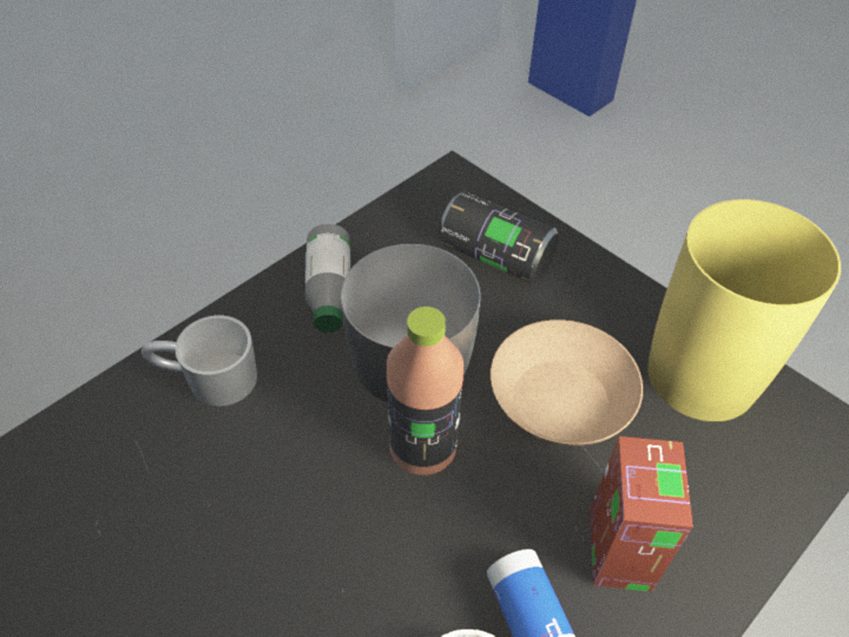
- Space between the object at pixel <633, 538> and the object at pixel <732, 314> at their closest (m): 0.114 meters
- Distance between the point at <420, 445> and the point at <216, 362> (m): 0.252 meters
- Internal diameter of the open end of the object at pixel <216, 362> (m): 0.066 meters
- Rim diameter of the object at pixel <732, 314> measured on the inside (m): 0.124 meters
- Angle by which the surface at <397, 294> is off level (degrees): 85°
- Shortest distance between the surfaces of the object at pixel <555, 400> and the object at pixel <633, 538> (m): 0.044 meters
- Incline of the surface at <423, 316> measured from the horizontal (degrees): 0°
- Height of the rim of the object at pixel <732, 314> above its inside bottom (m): 0.179 meters
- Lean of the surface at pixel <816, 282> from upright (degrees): 0°
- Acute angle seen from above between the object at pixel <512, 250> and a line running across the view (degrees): 31°
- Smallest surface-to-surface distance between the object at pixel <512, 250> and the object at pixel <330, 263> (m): 0.102 meters
